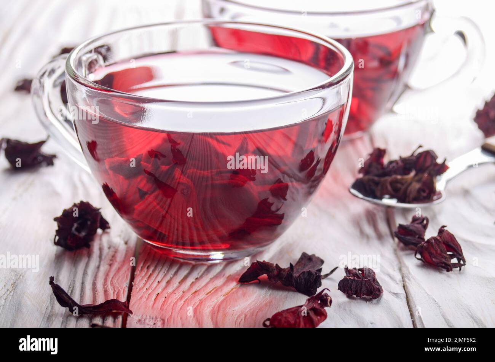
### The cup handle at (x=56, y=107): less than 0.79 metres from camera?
yes

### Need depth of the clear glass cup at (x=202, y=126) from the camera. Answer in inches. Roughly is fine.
About 11 inches from the camera.

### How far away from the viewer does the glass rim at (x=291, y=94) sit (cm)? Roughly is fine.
The depth is 29 centimetres.

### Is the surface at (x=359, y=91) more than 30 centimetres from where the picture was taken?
yes

